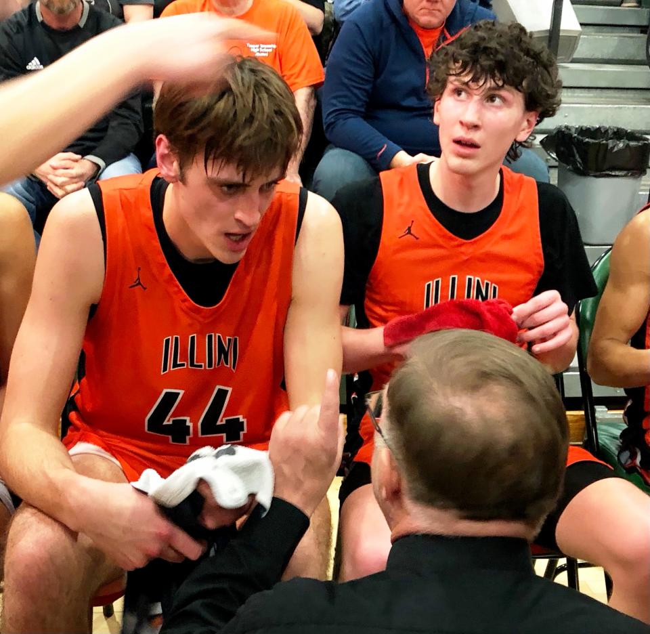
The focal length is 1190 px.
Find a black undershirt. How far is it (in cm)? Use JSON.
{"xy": [462, 227], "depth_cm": 217.7}
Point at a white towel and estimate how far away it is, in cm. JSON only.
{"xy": [219, 476], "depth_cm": 157.1}
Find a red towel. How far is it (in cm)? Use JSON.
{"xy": [454, 318], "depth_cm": 191.7}
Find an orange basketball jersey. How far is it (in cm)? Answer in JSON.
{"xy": [181, 341], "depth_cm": 193.5}
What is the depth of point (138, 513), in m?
1.661
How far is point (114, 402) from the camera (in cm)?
195.1
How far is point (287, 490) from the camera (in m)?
1.542
